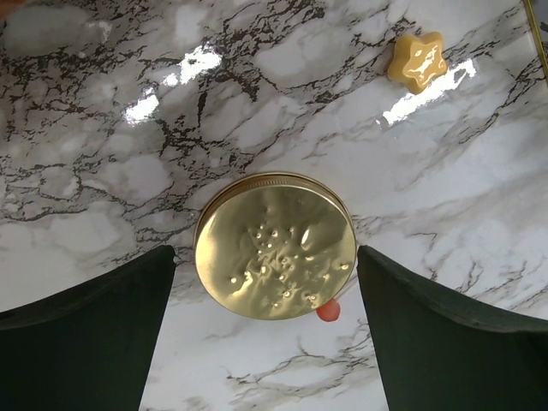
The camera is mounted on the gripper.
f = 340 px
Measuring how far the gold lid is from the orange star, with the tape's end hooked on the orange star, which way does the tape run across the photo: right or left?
left
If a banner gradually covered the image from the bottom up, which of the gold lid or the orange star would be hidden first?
the gold lid
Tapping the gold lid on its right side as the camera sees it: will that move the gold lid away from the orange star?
yes
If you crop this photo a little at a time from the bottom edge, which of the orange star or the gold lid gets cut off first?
the gold lid
